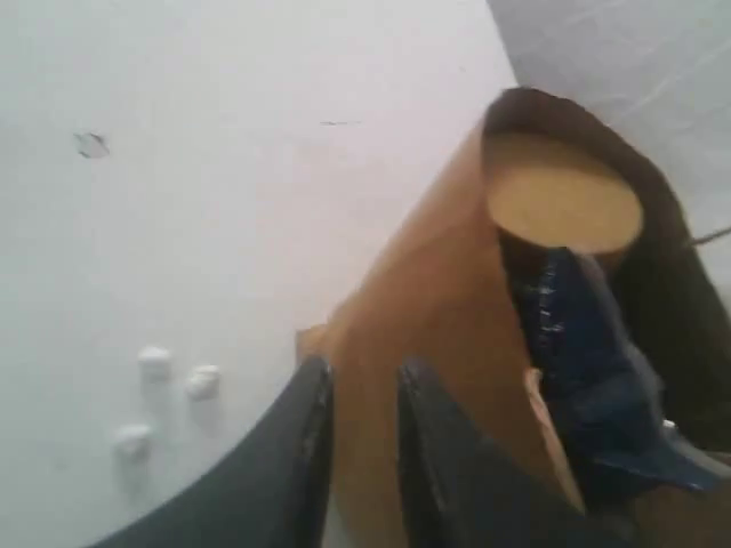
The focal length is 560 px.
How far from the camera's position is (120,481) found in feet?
1.216

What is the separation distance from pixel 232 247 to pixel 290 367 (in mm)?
108

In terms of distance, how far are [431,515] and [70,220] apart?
0.408m

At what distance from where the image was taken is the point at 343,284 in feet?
1.601

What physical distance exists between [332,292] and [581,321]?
27.5cm

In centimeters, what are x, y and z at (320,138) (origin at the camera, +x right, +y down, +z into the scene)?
(-4.2, -10.5, 53.3)

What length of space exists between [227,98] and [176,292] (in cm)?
18.6

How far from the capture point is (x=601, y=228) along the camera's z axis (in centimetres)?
26.4

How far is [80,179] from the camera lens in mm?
428

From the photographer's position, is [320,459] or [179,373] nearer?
[320,459]

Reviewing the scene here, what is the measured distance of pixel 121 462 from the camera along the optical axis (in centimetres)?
37.4

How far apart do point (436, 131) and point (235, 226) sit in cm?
25.0

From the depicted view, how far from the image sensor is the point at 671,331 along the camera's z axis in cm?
29.1

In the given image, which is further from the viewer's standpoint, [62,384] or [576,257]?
[62,384]

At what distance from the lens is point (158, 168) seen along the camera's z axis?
0.456 meters

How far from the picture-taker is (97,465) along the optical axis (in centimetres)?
36.8

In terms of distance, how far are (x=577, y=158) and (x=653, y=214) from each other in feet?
0.162

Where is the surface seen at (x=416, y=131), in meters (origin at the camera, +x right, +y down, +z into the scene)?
(0.053, -0.122, 0.587)

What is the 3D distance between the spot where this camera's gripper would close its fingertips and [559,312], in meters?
0.141

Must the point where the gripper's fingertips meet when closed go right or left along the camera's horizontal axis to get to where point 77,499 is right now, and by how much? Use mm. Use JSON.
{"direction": "left", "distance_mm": 181}

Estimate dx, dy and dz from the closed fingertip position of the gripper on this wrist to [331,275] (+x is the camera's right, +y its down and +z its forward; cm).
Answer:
(-2.8, -0.9, 36.6)

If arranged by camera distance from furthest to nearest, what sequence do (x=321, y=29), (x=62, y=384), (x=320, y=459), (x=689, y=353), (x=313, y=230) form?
(x=321, y=29)
(x=313, y=230)
(x=62, y=384)
(x=689, y=353)
(x=320, y=459)

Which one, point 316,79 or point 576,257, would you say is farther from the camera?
point 316,79

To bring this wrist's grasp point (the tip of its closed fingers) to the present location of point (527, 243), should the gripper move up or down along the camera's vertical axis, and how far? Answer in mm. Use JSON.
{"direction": "up", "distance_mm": 34}

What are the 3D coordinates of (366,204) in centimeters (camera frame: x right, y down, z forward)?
(0.1, -4.2, 52.8)

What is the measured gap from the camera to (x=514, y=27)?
0.825 metres

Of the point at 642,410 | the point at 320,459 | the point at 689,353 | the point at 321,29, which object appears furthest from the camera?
the point at 321,29
